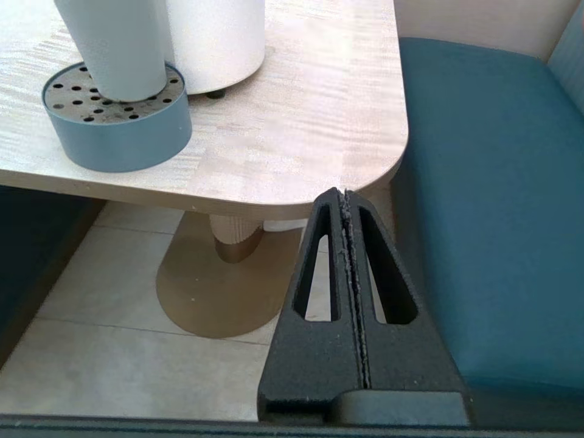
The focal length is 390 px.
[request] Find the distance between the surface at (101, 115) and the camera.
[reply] 0.327 m
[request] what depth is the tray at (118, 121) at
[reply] 0.322 m
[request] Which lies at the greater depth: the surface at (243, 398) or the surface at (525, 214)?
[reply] The surface at (243, 398)
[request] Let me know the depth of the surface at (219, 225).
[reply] 1.090 m
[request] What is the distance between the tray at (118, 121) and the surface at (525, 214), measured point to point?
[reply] 0.763 m
